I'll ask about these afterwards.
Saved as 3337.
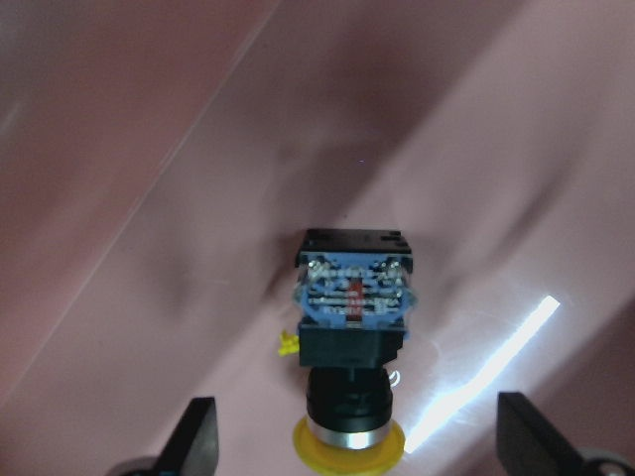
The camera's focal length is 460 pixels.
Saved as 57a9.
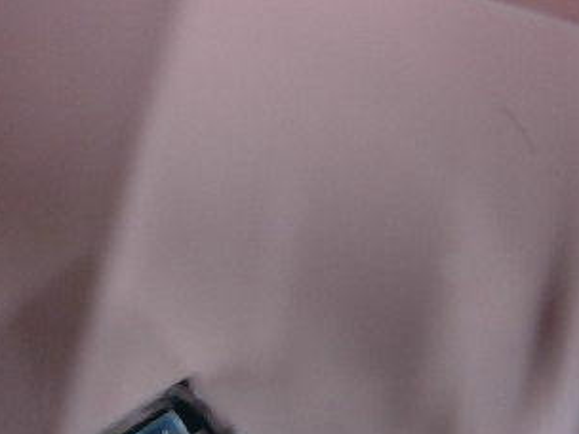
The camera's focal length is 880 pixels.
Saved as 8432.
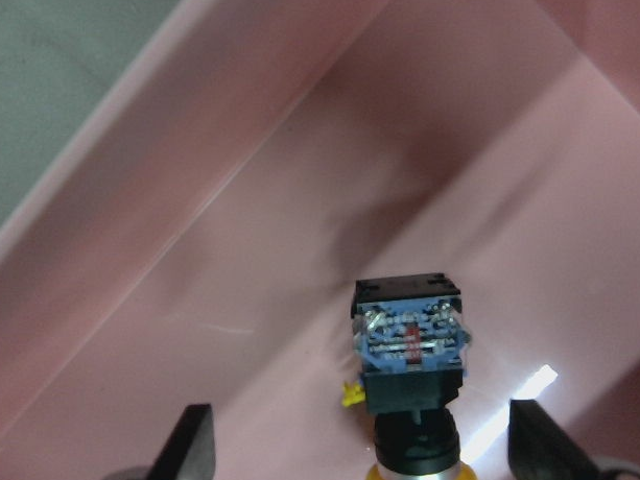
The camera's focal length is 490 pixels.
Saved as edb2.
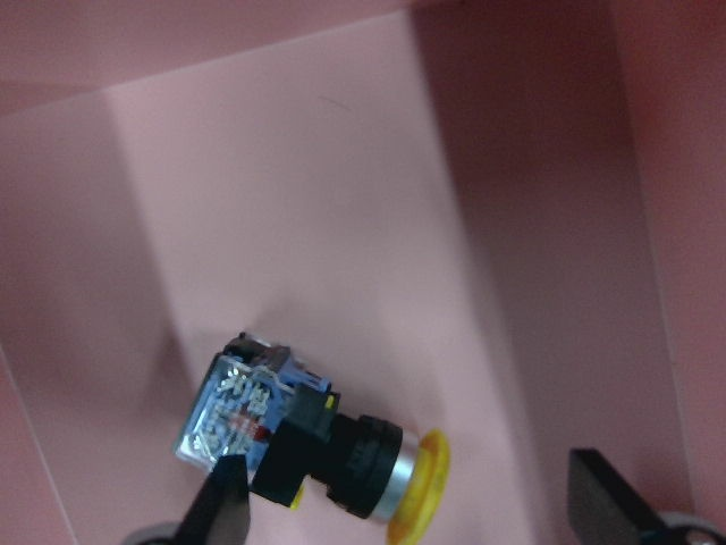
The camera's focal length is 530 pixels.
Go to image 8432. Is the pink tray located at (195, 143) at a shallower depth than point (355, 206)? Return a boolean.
true
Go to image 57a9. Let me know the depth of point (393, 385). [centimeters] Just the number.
17.1
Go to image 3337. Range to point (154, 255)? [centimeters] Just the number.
16.5
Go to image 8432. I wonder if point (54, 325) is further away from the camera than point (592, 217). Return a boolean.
false
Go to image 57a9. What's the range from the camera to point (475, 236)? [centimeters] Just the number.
17.1
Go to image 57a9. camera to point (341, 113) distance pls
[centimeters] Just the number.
16.9
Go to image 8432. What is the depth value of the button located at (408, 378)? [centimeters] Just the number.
15.3
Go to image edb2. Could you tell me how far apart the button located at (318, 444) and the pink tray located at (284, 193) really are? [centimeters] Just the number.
7.8
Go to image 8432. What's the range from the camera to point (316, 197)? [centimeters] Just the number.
17.3
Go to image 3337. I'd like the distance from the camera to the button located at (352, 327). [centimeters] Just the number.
13.8
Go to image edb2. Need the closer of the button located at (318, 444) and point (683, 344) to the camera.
button located at (318, 444)
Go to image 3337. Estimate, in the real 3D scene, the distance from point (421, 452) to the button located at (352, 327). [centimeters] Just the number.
8.1
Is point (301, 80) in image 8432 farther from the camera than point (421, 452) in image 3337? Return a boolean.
false
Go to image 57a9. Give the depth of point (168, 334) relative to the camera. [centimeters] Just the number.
16.9
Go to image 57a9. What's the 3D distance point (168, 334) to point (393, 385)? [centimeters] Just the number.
4.5
